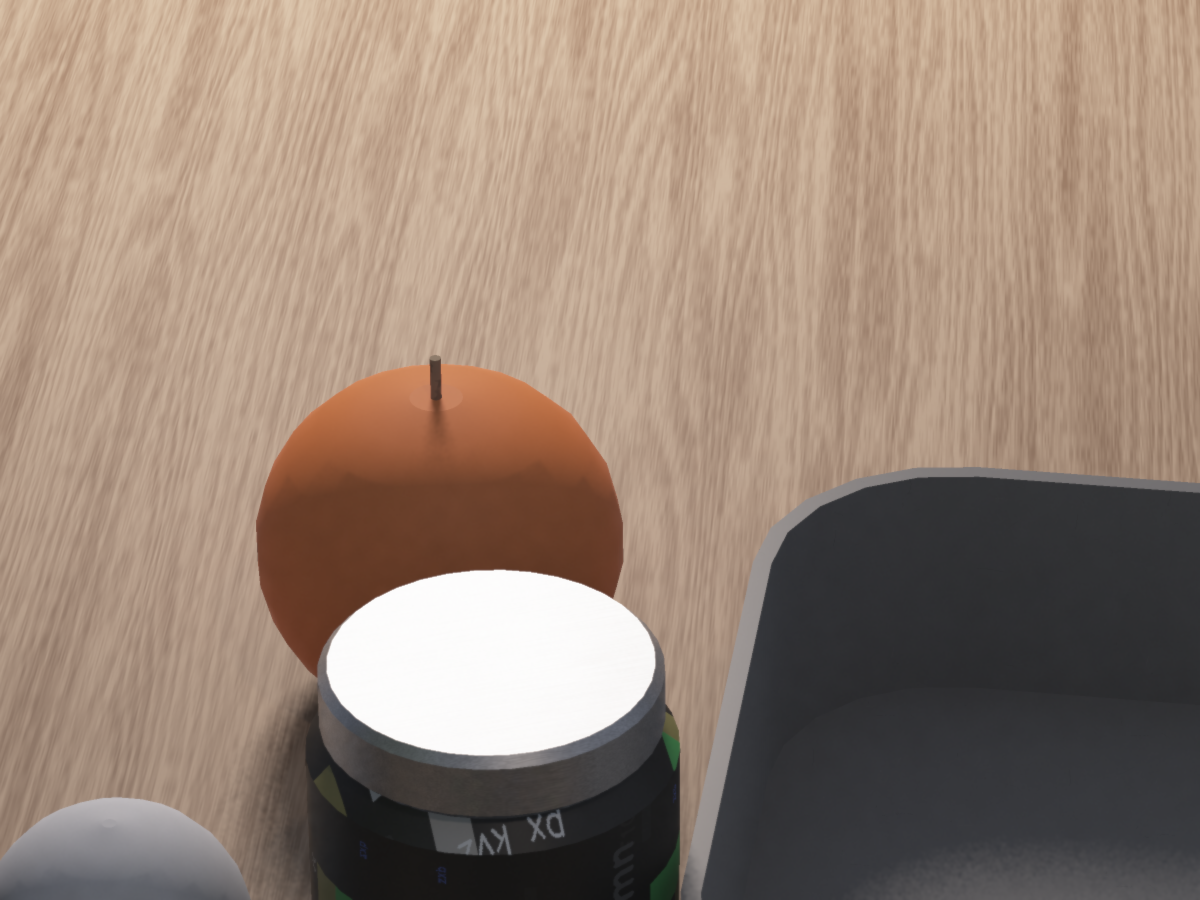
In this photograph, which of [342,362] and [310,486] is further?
[342,362]

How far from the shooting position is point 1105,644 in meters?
1.151

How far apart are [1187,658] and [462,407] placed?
174 mm

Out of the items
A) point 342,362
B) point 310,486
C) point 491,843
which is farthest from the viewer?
point 342,362

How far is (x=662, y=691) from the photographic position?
99.5 cm

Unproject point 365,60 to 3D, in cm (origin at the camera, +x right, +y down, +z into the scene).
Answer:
(-6.6, -11.0, 143.4)

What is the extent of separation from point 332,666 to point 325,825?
0.103 ft

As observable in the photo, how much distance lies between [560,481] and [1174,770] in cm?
15.2

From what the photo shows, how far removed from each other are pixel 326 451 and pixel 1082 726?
0.182 m

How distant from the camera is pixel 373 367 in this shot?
4.235 feet

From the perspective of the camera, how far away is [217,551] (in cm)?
121.8

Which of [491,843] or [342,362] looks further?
[342,362]

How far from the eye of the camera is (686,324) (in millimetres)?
1308

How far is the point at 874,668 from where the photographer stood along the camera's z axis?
45.51 inches

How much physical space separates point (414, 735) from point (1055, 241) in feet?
1.357

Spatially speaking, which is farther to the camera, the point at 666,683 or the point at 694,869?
the point at 666,683

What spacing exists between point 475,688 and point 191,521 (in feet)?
0.826

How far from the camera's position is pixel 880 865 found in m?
1.105

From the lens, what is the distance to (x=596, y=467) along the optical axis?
1138 mm

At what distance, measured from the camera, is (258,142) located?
139.3 centimetres

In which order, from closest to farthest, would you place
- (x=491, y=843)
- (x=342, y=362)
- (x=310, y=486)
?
(x=491, y=843), (x=310, y=486), (x=342, y=362)

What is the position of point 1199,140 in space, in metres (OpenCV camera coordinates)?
(0.164, -0.085, 1.392)

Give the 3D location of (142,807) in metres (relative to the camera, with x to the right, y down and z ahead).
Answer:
(-0.093, 0.073, 1.036)
